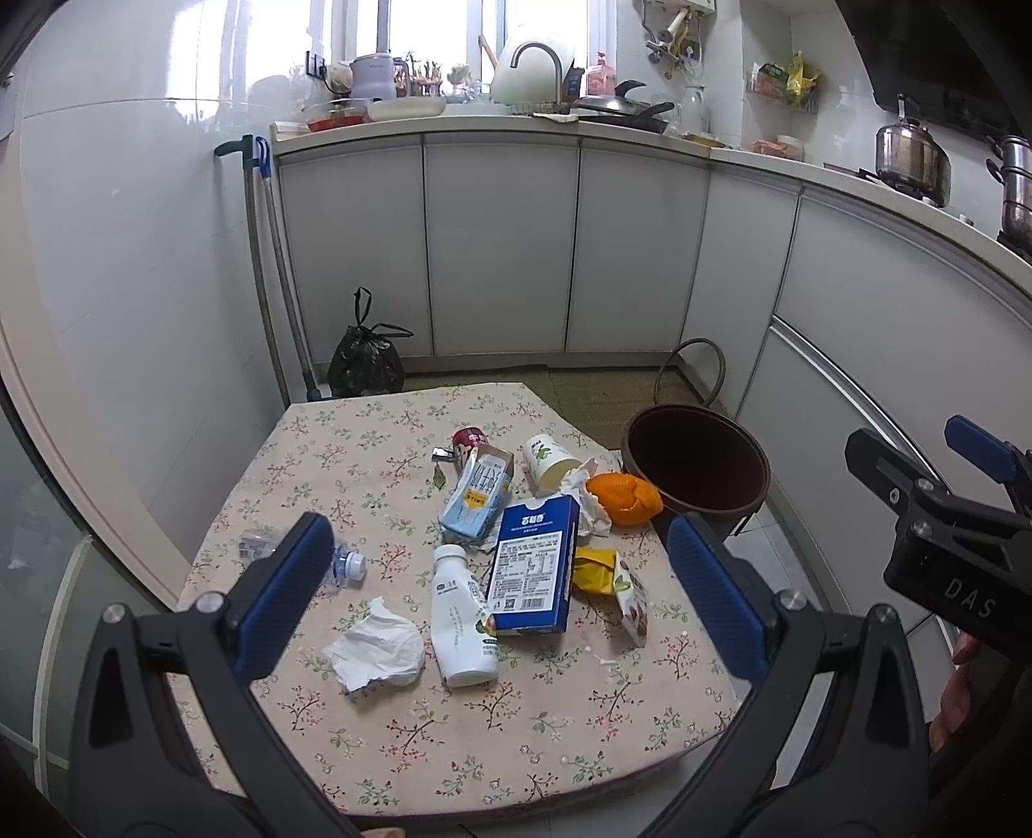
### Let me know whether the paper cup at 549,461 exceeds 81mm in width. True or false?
False

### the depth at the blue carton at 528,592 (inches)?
14.5

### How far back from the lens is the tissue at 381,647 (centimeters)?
31.5

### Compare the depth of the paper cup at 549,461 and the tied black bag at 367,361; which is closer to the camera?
paper cup

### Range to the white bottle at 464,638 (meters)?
0.335

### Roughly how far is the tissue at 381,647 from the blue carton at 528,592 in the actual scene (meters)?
0.157

